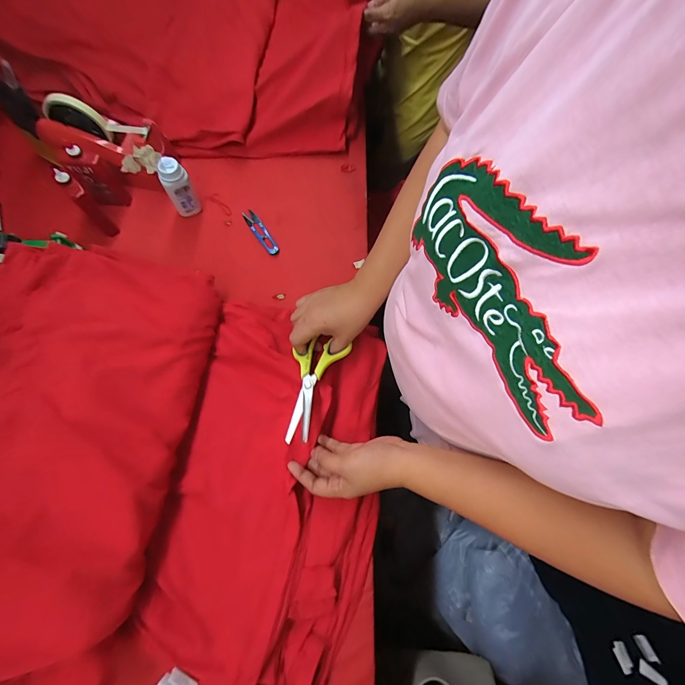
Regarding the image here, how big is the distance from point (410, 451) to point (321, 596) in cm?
24.2

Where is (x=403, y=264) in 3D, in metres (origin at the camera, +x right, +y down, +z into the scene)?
(0.082, -0.106, 0.443)

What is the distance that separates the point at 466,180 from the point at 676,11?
115 mm

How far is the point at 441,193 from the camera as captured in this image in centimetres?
25.6

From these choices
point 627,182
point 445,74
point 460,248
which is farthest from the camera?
point 445,74

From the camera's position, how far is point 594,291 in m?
0.174

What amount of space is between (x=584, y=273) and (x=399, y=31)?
0.773 meters

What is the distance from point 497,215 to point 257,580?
0.492 m

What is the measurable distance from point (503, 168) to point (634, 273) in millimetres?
96

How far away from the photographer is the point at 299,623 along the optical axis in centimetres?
43.8

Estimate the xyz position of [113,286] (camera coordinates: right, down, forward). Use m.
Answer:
(-0.306, -0.075, 0.435)

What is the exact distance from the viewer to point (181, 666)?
0.378 metres

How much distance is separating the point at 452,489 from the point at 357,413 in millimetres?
188

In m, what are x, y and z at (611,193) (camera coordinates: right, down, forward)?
(0.131, -0.073, 0.159)

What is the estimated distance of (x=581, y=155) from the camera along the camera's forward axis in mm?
167

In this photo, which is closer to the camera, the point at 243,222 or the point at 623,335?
the point at 623,335

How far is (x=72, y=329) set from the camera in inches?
15.86

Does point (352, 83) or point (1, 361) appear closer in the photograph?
point (1, 361)

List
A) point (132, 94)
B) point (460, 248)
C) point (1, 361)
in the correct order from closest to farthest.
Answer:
point (460, 248) → point (1, 361) → point (132, 94)

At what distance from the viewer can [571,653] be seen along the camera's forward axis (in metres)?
0.643

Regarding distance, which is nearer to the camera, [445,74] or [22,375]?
[22,375]

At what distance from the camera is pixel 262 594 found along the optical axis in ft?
1.372

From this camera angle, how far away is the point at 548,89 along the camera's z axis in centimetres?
18.4
